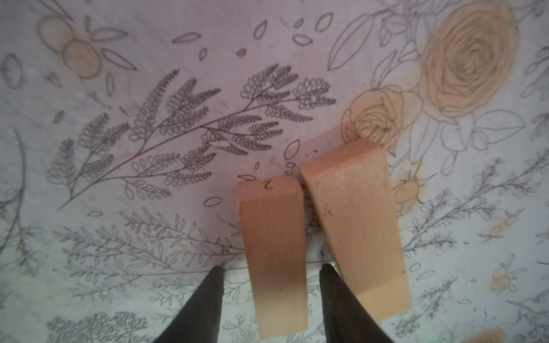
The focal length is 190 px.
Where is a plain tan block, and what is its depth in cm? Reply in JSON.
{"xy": [347, 179], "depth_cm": 7.0}
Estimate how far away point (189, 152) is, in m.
0.076
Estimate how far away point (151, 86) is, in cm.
6.7
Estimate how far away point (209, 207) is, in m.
0.086
